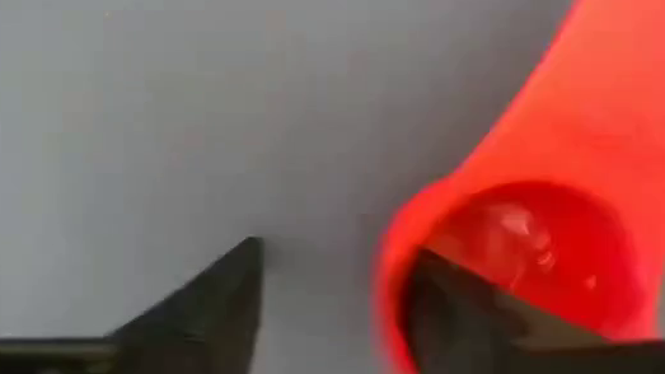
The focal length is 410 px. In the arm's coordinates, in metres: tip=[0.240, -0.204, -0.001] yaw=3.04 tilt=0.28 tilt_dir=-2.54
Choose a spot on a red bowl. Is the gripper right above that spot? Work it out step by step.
Red bowl: at (528, 248)
Going straight down, the gripper lands at: (318, 244)
Gap right in the image ≈ 0.048 m
Gap up in the image ≈ 0.004 m
Image right, in the arm's axes = (cos(yaw), sin(yaw)) = (cos(3.04), sin(3.04)) = (-0.995, 0.101)
Image up, in the arm's axes = (-sin(yaw), cos(yaw)) = (-0.101, -0.995)
Move = gap right × image right + gap up × image up = 0.048 × (-0.995, 0.101) + 0.004 × (-0.101, -0.995) = (-0.048, 0.001) m
New position = tip + move = (0.240, -0.204) + (-0.048, 0.001) = (0.192, -0.203) m
Length of the move = √((-0.048)² + 0.001²) = 0.048 m
Lined up (within 0.02 m)? 0.048 ≥ 0.02, so no
